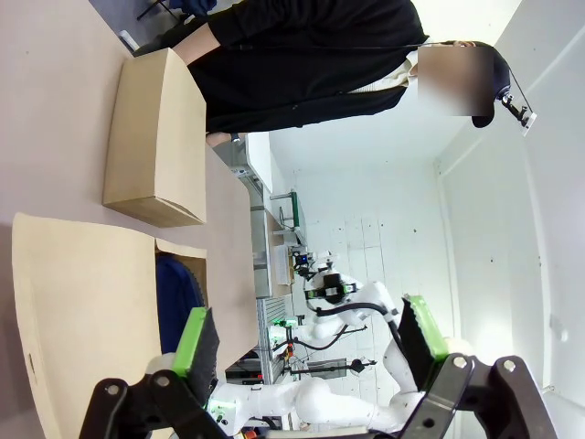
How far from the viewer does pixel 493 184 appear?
2.230 meters

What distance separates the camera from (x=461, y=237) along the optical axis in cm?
281.6

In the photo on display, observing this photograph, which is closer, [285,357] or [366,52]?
[366,52]

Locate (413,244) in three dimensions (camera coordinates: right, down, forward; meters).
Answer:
(1.185, 0.198, 3.093)

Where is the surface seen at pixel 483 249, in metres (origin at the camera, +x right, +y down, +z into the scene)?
(1.576, 0.205, 2.427)

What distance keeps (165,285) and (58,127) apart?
25.6 centimetres

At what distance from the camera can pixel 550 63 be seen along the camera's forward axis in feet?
4.373

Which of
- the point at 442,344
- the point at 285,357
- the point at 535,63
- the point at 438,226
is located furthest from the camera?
the point at 438,226

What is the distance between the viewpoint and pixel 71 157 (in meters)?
0.339

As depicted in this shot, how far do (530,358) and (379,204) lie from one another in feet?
6.687

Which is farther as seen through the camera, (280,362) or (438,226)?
(438,226)

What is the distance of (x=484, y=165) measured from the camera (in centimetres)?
232.1

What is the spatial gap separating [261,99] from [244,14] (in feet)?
0.779

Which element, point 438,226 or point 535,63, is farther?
point 438,226

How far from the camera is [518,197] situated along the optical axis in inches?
74.98

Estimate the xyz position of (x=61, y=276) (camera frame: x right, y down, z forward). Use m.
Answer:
(-0.194, 0.044, 0.230)

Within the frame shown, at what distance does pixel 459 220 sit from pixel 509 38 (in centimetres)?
171.4

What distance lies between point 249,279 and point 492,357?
223.1 cm

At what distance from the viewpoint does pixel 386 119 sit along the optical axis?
271.9cm

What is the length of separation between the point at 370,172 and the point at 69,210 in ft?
10.667

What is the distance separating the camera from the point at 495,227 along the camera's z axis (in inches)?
87.51

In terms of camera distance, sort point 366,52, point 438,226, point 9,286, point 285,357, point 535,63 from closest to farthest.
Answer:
point 9,286, point 366,52, point 535,63, point 285,357, point 438,226

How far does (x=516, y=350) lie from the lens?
185.7 centimetres
